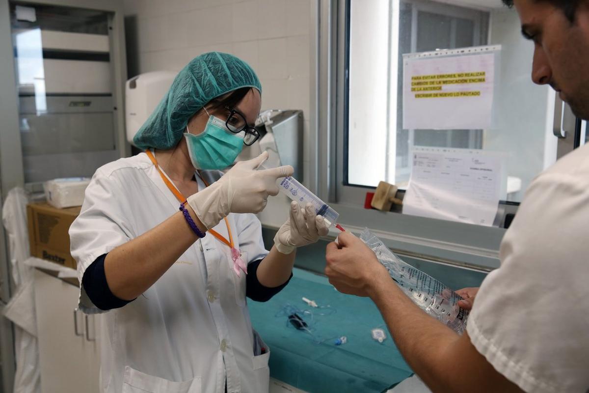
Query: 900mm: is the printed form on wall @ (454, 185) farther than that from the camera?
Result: Yep.
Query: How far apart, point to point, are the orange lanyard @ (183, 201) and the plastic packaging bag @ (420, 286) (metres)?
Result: 0.549m.
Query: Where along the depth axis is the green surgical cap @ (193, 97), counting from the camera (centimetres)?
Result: 166.4cm.
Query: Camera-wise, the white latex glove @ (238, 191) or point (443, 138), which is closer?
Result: The white latex glove @ (238, 191).
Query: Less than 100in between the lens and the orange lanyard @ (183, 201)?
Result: Yep.
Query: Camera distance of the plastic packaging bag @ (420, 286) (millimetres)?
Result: 1502mm.
